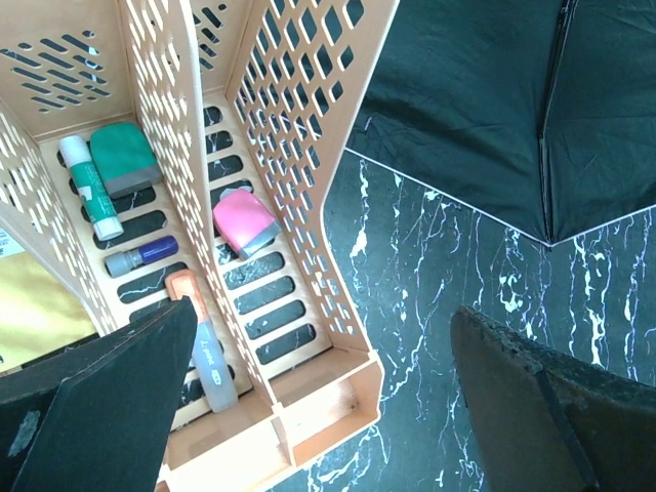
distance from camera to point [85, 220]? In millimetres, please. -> About 351 millimetres from the camera.
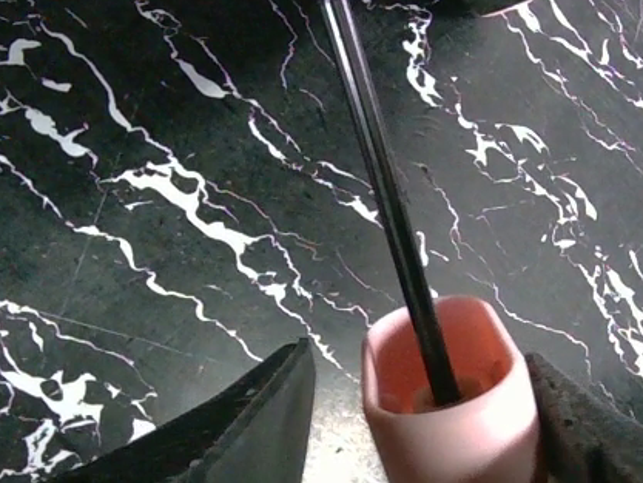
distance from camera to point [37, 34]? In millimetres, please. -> About 324 millimetres from the camera.
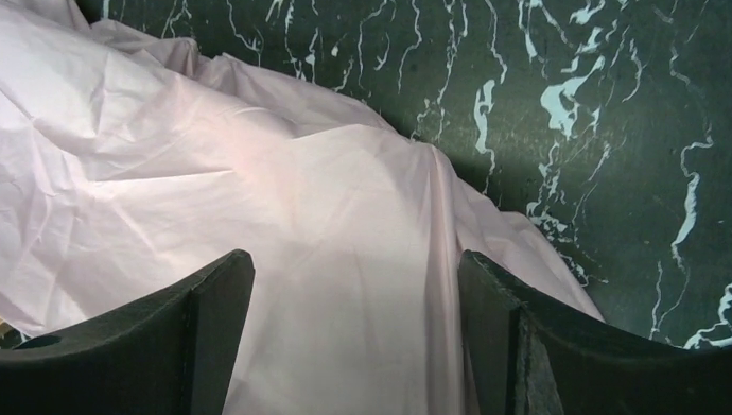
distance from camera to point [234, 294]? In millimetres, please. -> About 133 millimetres from the camera.
